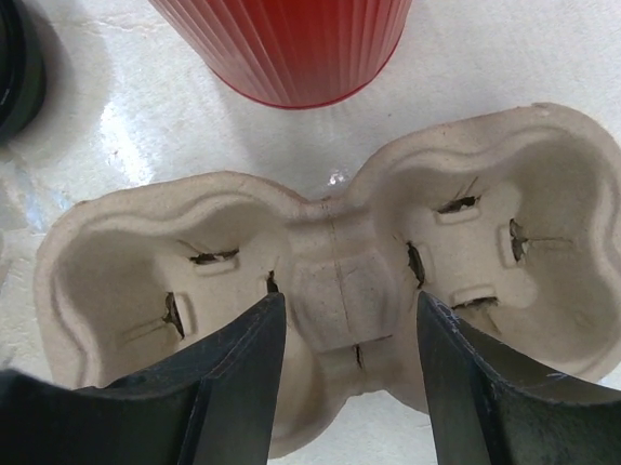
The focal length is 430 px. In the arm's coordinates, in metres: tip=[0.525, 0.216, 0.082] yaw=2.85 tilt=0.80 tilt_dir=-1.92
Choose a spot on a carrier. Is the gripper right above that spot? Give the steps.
Carrier: pixel (519, 234)
Spot straight below the gripper: (350, 302)
Error right in the image ≈ 0.073 m
Error up in the image ≈ 0.023 m
Image right, in the arm's axes = (cos(yaw), sin(yaw)) = (cos(2.85), sin(2.85)) = (-0.958, 0.287)
Image up, in the arm's axes = (-sin(yaw), cos(yaw)) = (-0.287, -0.958)
Move = error right × image right + error up × image up = 0.073 × (-0.958, 0.287) + 0.023 × (-0.287, -0.958) = (-0.077, -0.001) m
Target = tip + move = (0.525, 0.216) + (-0.077, -0.001) = (0.448, 0.215) m
Distance to move = √((-0.077)² + (-0.001)²) = 0.077 m
Lined up (within 0.02 m)? 0.077 ≥ 0.02, so no
